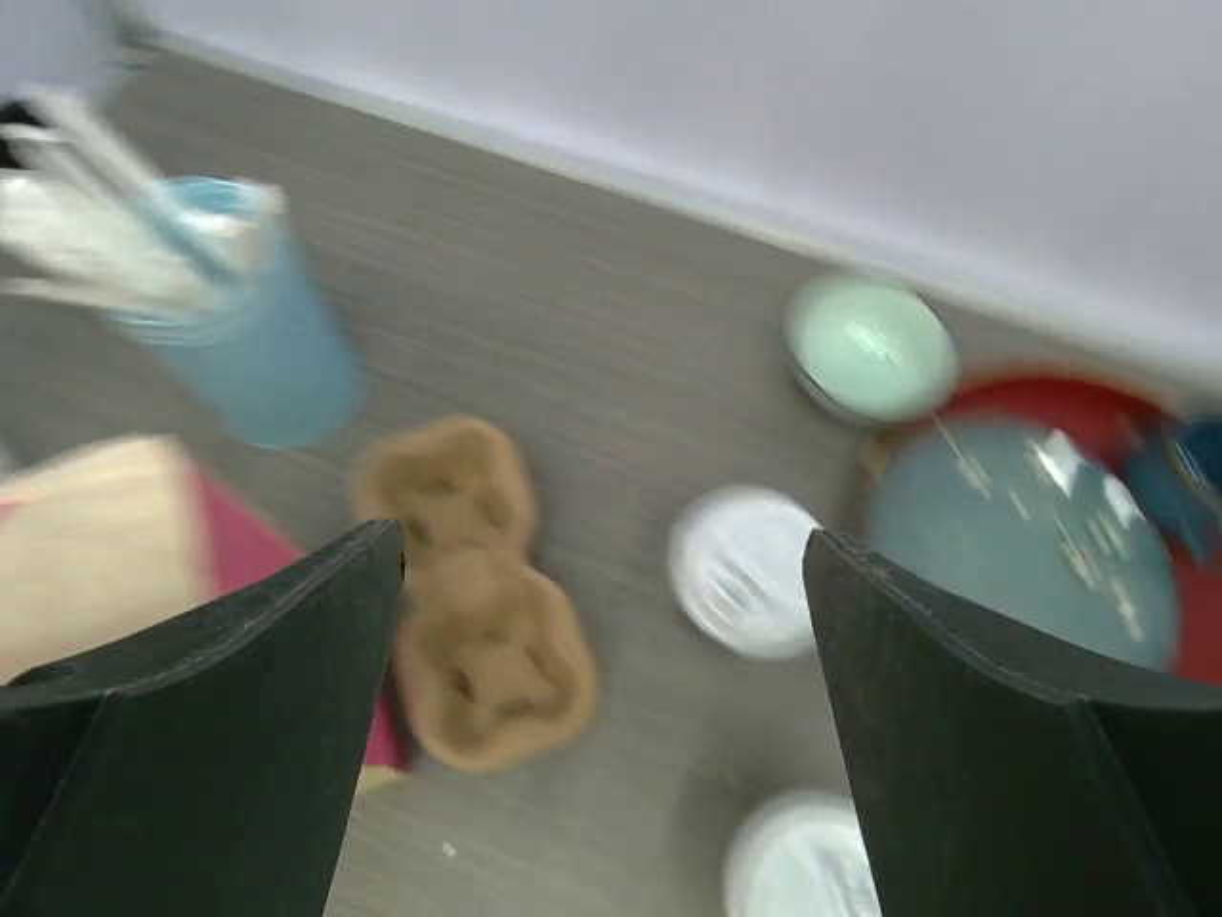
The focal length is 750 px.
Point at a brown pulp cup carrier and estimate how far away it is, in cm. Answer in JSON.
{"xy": [493, 667], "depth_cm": 46.2}
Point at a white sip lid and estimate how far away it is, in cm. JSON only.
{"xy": [739, 539], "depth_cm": 41.3}
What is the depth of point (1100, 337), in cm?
60.2
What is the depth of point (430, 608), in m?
0.441
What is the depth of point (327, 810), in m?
0.111
